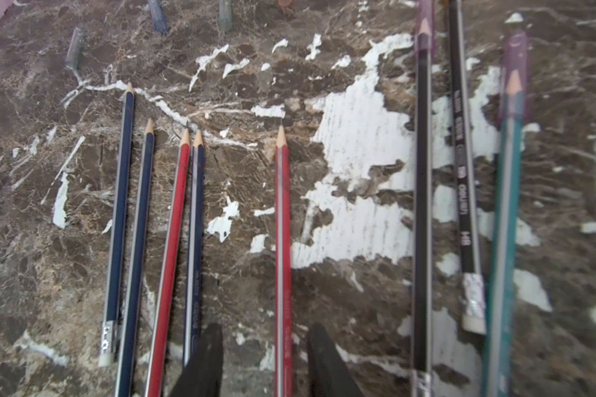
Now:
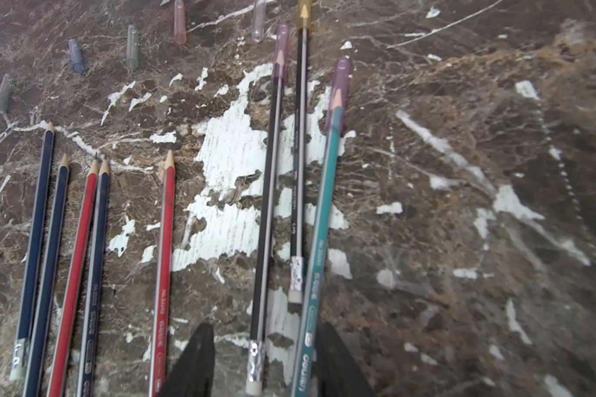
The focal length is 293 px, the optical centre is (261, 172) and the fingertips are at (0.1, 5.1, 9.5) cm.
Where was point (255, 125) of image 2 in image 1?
[391, 106]
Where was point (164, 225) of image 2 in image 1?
[282, 213]
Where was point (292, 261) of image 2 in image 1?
[466, 279]
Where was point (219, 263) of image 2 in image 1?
[354, 267]
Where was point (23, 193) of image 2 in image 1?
[100, 158]
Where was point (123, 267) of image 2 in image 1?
[227, 255]
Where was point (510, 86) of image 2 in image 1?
out of view
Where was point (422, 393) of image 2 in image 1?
out of view
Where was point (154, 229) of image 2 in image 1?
[264, 216]
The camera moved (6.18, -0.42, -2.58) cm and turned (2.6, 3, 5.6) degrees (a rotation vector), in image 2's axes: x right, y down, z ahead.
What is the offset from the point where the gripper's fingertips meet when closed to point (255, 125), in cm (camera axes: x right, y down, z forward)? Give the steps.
In image 1: (391, 106)
Lens distortion: small
Corrected for the turn = (391, 106) rotated by (-2.6, -3, -5.6) degrees = (366, 110)
Disparity in x = 366 − 255 = 111 px
Pixels from centre = 366 − 261 = 105 px
Depth = (focal length × move right − pixels from centre × move ahead) ÷ disparity = (293 × 6.18 − 105 × (-2.58)) ÷ 111 = (1810.74 − (-270.9)) ÷ 111 = 2081.64 ÷ 111 = 18.8 cm
Right of the camera ≈ -0.3 cm
Down from the camera ≈ -2.8 cm
From the fingertips = (right, down, depth) − fingertips = (-0.3, -2.8, 18.8) − (0.1, 5.1, 9.5) = (-0.4, -7.9, 9.3) cm
Would closing now pinch that exact spot? no
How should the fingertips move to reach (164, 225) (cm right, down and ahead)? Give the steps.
In image 1: (282, 213)
Lens distortion: small
Corrected for the turn = (282, 213) rotated by (-2.6, -3, -5.6) degrees = (271, 225)
Disparity in x = 271 − 164 = 107 px
Pixels from centre = 271 − 261 = 10 px
Depth = (focal length × move right − pixels from centre × move ahead) ÷ disparity = (293 × 6.18 − 10 × (-2.58)) ÷ 107 = (1810.74 − (-25.8)) ÷ 107 = 1836.54 ÷ 107 = 17.2 cm
Right of the camera ≈ -5.7 cm
Down from the camera ≈ 2.9 cm
From the fingertips = (right, down, depth) − fingertips = (-5.7, 2.9, 17.2) − (0.1, 5.1, 9.5) = (-5.8, -2.2, 7.7) cm
Would closing now pinch that exact spot? no
